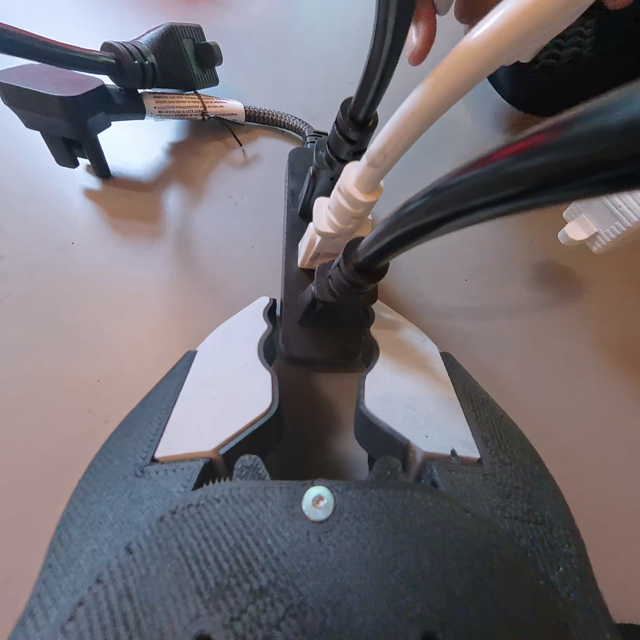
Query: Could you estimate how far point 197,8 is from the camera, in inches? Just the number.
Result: 8.0
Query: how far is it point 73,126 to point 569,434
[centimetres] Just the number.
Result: 30.1
